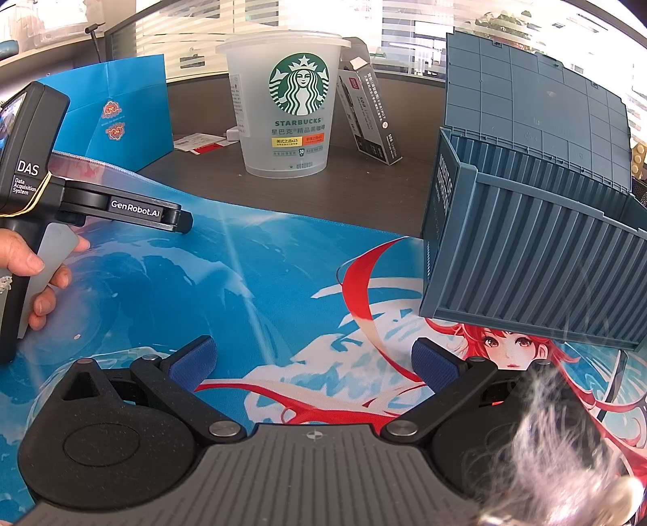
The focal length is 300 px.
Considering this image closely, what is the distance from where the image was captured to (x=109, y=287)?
198 millimetres

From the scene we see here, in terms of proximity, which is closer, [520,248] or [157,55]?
[520,248]

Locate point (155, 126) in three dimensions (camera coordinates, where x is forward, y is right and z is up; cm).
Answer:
(43.4, -27.0, 24.4)

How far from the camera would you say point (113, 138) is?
349 millimetres

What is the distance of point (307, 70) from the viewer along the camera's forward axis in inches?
10.85

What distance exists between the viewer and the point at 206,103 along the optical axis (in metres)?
0.536

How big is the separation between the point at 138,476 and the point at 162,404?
2.7 cm

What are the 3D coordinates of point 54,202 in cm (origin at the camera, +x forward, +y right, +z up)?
(12.9, -15.3, 3.9)

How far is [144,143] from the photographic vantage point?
41.9cm

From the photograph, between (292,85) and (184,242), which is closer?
(184,242)

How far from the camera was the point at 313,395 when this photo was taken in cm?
13.9

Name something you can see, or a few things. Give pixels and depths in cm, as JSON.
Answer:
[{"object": "blue-gray container box", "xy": [538, 227], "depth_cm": 12.2}, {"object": "pen box", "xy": [368, 117], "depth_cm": 36.2}]

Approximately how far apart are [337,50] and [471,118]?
185mm

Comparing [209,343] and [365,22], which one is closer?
[209,343]

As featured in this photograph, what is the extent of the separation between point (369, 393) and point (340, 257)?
11.4 centimetres

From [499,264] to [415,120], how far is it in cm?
34.4

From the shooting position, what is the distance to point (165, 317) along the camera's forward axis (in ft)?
0.581

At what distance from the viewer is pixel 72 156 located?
256 millimetres
